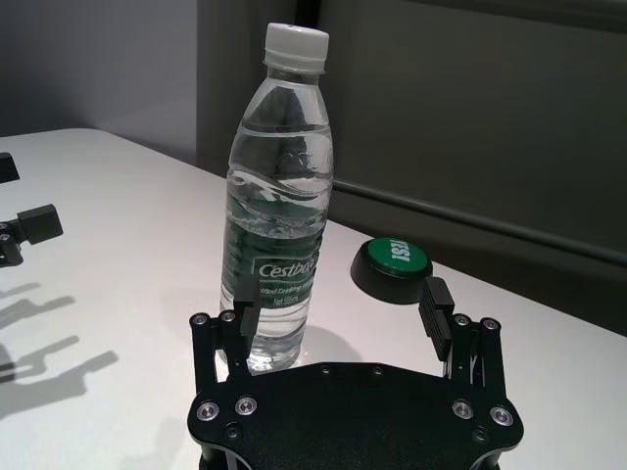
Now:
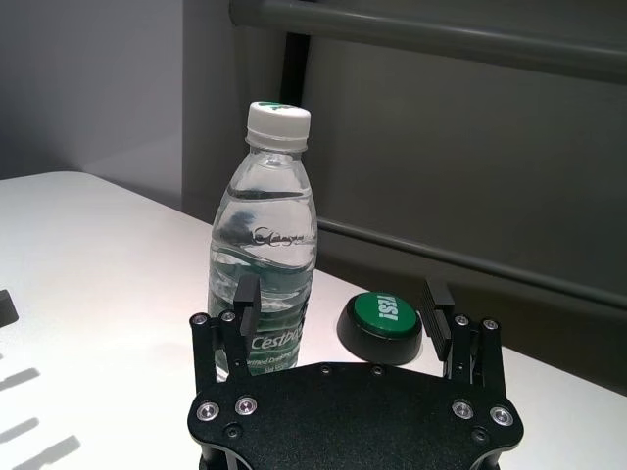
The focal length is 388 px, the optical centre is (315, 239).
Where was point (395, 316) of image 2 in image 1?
[407, 258]
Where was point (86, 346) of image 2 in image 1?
[112, 282]
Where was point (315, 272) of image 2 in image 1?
[329, 222]
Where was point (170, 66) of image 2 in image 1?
[181, 15]
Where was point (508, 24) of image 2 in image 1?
out of view
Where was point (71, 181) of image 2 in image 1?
[86, 137]
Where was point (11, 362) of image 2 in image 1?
[45, 295]
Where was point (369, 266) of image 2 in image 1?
[381, 226]
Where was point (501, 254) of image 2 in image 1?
[513, 211]
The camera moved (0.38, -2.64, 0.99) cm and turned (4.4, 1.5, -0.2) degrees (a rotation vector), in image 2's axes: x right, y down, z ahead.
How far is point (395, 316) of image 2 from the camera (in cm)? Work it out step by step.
In image 1: (407, 258)
Lens distortion: small
Corrected for the turn = (407, 258) rotated by (-4.4, -1.5, 0.2) degrees = (397, 288)
Parallax in y = 288 - 316 = -28 px
Pixels from centre = 288 - 239 = 49 px
Depth = (focal length * move down - pixels from centre * move ahead) / parallax = (388 * (-2.64) - 49 * 0.99) / (-28) = (-1024.32 - 48.51) / (-28) = -1072.83 / (-28) = 38.3 cm
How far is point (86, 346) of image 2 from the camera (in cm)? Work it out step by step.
In image 1: (112, 282)
Lens distortion: small
Corrected for the turn = (112, 282) rotated by (-4.4, -1.5, 0.2) degrees = (96, 313)
Parallax in y = 313 - 346 = -33 px
Pixels from centre = 313 - 239 = 74 px
Depth = (focal length * move down - pixels from centre * move ahead) / parallax = (388 * (-2.64) - 74 * 0.99) / (-33) = (-1024.32 - 73.26) / (-33) = -1097.58 / (-33) = 33.3 cm
